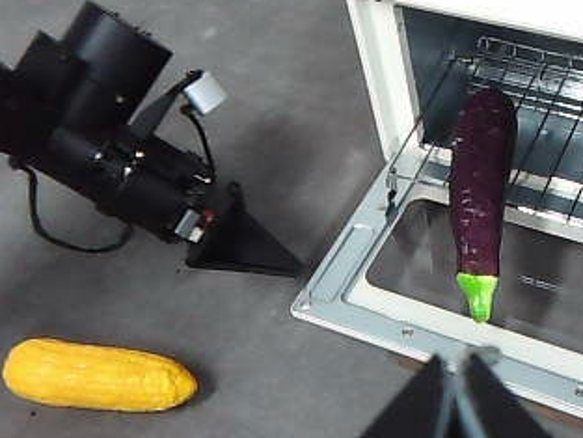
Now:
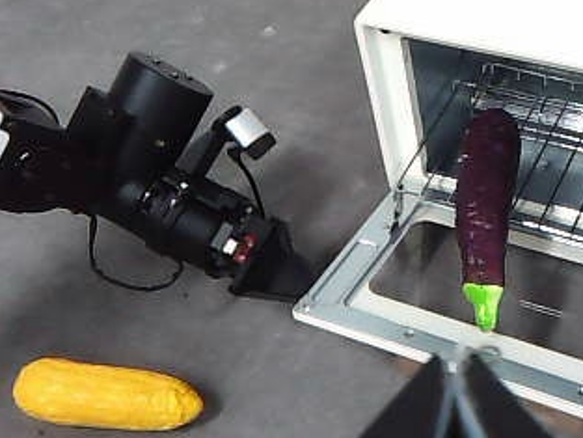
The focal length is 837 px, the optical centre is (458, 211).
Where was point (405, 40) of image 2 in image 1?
[398, 7]
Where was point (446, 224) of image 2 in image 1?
[440, 202]
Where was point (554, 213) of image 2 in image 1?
[556, 186]
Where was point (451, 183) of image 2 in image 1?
[447, 157]
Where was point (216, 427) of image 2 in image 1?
[211, 407]
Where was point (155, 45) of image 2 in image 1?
[140, 8]
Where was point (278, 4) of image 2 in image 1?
out of view
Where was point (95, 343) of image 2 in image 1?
[86, 322]
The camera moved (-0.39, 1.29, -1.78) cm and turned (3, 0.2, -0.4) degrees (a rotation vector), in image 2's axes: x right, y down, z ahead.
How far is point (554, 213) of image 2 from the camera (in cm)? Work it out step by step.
In image 1: (556, 186)
Lens distortion: small
Without the rotation = (556, 186) rotated by (-3, -0.2, 0.4) degrees = (553, 231)
Shift in y = 231 - 213 = 18 px
Pixels from centre = 231 - 211 = 20 px
Depth = (focal length * move down - pixels from centre * move ahead) / shift = (837 * 1.29 - 20 * (-1.78)) / 18 = (1079.73 - (-35.6)) / 18 = 1115.33 / 18 = 62.0 cm
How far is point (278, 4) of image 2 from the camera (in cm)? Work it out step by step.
In image 1: out of view, so can't triangulate
Depth ≈ 91.8 cm
